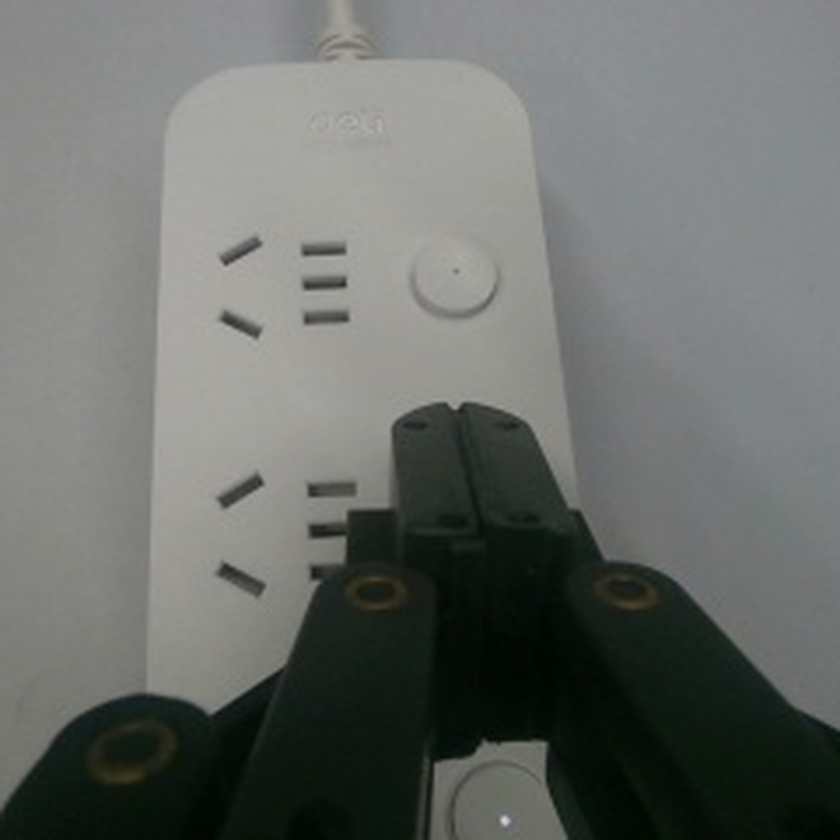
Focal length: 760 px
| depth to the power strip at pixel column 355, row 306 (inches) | 5 |
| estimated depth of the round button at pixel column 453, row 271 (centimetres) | 13 |
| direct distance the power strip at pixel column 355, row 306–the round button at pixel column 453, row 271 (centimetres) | 2 |
